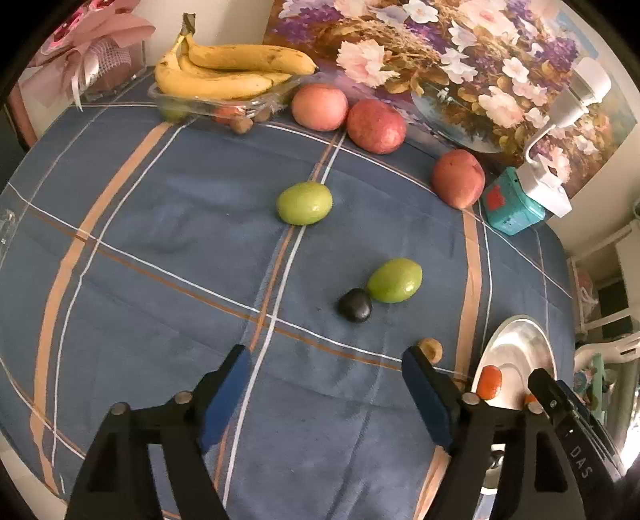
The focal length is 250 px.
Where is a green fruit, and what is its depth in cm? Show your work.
Location: (396, 280)
Edge pixels: (382, 264), (409, 297)
Size in the image = √((409 − 382)² + (297 − 264)²) = 43 px
Real size ≈ 3.7 cm
Distance from the camera = focal length × real size ÷ size in the image = 250 × 3.7 ÷ 43 = 21.5 cm
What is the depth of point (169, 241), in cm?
19.2
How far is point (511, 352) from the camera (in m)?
0.25
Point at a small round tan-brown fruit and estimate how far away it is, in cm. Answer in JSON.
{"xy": [432, 349], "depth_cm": 20.5}
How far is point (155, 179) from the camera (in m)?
0.21
